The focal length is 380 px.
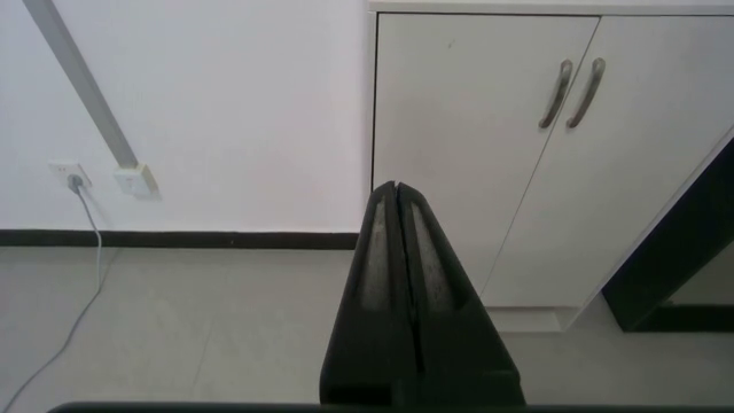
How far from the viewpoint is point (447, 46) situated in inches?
16.25

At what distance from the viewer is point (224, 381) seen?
854mm

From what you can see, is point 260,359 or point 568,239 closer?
point 568,239

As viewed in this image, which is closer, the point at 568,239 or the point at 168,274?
the point at 568,239

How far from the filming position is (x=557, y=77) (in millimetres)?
447

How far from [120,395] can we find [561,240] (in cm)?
94.5

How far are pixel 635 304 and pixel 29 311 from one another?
1.507m

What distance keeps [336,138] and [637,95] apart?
552 mm

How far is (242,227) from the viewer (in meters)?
1.046

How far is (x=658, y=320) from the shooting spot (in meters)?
0.925

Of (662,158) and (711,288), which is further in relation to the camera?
(711,288)

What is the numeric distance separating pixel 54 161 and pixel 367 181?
821 millimetres

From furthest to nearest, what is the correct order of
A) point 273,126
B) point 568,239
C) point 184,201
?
point 184,201
point 273,126
point 568,239

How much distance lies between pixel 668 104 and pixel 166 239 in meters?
1.137

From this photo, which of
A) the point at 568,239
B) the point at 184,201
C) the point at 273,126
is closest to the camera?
the point at 568,239

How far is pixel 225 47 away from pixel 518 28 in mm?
531

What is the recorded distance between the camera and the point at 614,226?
0.648 meters

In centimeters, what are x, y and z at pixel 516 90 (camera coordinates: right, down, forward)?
(18.4, -14.6, 45.7)

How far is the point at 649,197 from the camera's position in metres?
0.597

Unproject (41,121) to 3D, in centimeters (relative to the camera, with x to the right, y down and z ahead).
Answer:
(-70.1, -19.3, 81.5)

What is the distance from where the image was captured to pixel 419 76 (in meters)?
0.437

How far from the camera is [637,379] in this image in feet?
2.877

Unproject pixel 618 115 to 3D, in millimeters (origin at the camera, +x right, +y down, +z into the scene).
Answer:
(330, -124, 488)
